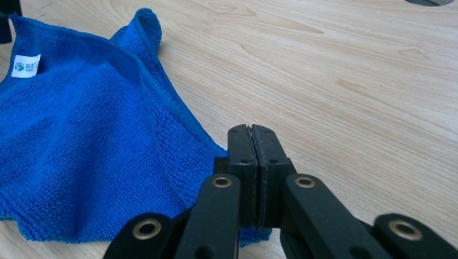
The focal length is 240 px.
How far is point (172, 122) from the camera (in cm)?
15.2
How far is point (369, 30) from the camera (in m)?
0.210
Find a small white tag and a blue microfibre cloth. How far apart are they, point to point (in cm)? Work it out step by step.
Small white tag: at (26, 63), depth ≈ 21.3 cm
Blue microfibre cloth: at (108, 149), depth ≈ 16.5 cm
Offset in the image plane ≈ 12.5 cm
Depth offset = 21.3 - 16.5 = 4.8 cm
Total distance = √(offset in the image plane² + depth offset²) = √(12.5² + 4.8²) = 13.4 cm
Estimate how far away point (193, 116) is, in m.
0.163
